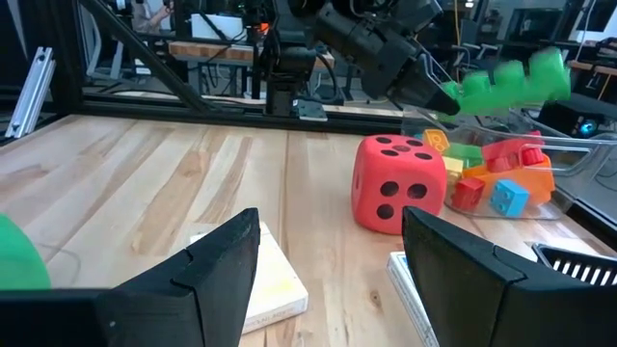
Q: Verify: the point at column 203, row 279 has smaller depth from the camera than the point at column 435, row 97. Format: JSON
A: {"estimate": true}
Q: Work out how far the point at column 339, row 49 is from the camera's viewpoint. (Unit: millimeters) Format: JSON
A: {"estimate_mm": 350}
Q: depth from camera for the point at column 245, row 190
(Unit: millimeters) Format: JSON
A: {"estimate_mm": 370}
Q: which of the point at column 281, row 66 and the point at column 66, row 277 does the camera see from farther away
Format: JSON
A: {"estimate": "point at column 281, row 66"}
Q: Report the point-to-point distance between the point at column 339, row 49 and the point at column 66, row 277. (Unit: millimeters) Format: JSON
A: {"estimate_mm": 330}
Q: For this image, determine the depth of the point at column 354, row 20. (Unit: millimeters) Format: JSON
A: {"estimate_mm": 337}
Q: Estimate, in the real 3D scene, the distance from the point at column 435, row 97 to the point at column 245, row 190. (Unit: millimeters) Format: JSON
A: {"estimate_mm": 236}
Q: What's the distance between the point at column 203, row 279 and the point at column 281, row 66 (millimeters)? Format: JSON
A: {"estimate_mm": 475}
